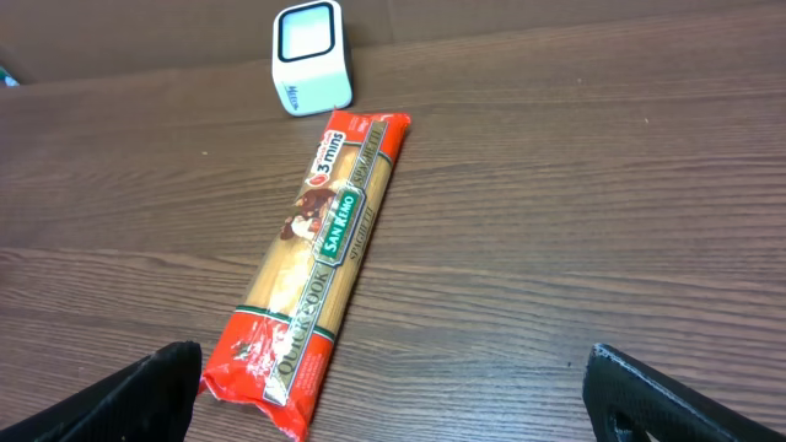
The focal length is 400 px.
(1) What planar move lines the claw up with the long packet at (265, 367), no forward motion in meters? Answer in a sentence.
Solution: Shift 0.083 m to the left and 0.128 m down.
(2) How far must I push the gripper forward so the fingertips line up with the long packet in meters? Tell me briefly.
Solution: 0.126 m or so.
